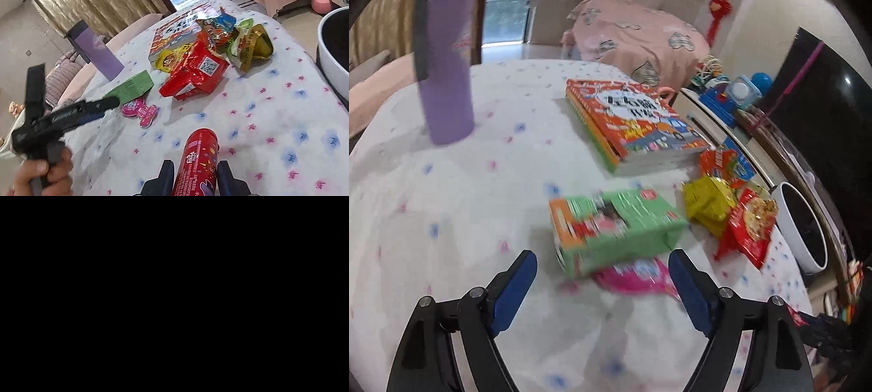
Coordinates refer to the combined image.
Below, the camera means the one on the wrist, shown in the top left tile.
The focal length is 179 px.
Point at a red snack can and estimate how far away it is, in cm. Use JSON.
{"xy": [196, 181], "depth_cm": 9.4}
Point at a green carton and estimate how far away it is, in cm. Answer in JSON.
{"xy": [131, 88], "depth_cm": 27.0}
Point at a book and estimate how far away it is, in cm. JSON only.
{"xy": [172, 35], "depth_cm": 34.1}
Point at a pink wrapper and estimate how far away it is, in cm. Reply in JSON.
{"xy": [140, 110], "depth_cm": 26.7}
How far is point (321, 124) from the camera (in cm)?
12.1
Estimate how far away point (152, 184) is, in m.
0.09
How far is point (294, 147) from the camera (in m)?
0.13
